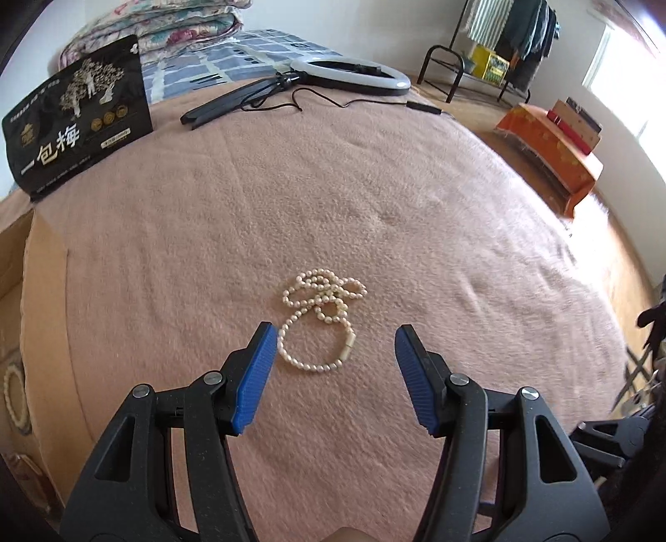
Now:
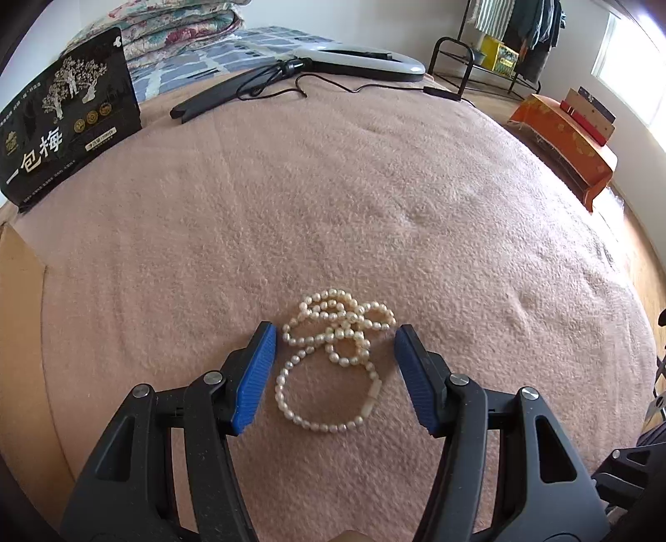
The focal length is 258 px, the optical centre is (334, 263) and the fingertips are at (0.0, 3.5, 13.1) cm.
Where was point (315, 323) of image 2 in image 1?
[308, 291]
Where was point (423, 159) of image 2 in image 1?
[397, 171]
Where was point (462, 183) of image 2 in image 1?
[429, 191]
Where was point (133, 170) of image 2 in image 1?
[150, 169]
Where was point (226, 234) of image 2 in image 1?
[239, 226]
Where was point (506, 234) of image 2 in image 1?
[463, 233]
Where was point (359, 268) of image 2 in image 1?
[340, 254]
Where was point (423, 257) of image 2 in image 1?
[389, 248]
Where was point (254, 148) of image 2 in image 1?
[257, 157]
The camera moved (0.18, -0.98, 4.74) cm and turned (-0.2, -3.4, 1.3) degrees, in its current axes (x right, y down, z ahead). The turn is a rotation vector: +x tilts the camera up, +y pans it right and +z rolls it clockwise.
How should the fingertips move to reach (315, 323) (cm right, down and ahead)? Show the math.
Match in image 1: (308, 291)
Lens distortion: small
Without the rotation = (308, 291) rotated by (0.2, 3.4, -1.3) degrees = (324, 290)
Shift in y = 290 − 323 = -33 px
Pixels from centre = 290 − 263 = 27 px
Depth = (focal length × move down − pixels from centre × move ahead) / shift = (258 × (-0.98) − 27 × 4.74) / (-33) = (-252.84 − 127.98) / (-33) = -380.82 / (-33) = 11.5 cm
Right of the camera = (x − centre x) × depth / focal length = (315 − 334) × 11.5 / 258 = -0.8 cm
Down from the camera = (y − centre y) × depth / focal length = (323 − 263) × 11.5 / 258 = 2.7 cm
From the fingertips = (right, down, depth) − fingertips = (-0.8, 2.7, 11.5) − (0.0, 3.5, 13.1) = (-0.8, -0.8, -1.6) cm
If I closed now, would that point be between the fingertips? maybe
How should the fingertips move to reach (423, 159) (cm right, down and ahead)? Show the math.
Match in image 1: (397, 171)
Lens distortion: too large to triangulate
Depth ≈ 20.1 cm
Right of the camera ≈ 7.7 cm
Down from the camera ≈ -8.9 cm
From the fingertips = (right, down, depth) − fingertips = (7.7, -8.9, 20.1) − (0.0, 3.5, 13.1) = (7.7, -12.4, 7.0) cm
If I closed now, would that point be between the fingertips? no
